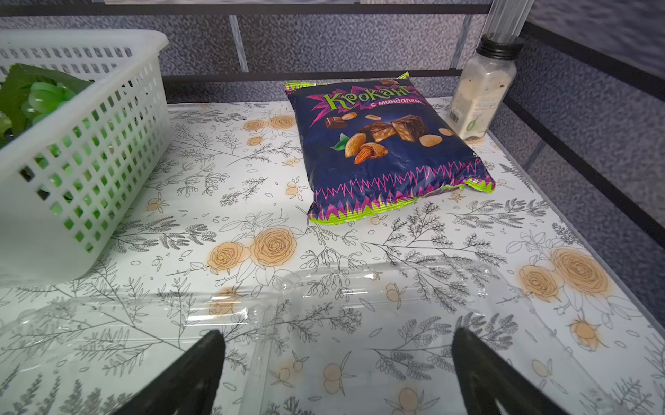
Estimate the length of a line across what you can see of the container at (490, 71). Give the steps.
Physical size: about 5.9 cm
Opposite edges: (461, 73), (504, 95)
Size in pixels = sqrt((504 - 461)^2 + (95 - 73)^2) = 48 px
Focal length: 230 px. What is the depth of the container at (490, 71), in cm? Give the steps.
Depth = focal length * physical size / size in pixels = 230 * 5.9 / 48 = 28.3 cm
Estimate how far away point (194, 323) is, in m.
0.164
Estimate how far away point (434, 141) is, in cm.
24.0
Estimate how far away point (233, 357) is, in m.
0.150
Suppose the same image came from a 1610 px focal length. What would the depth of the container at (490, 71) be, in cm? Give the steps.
Depth = focal length * physical size / size in pixels = 1610 * 5.9 / 48 = 197.9 cm
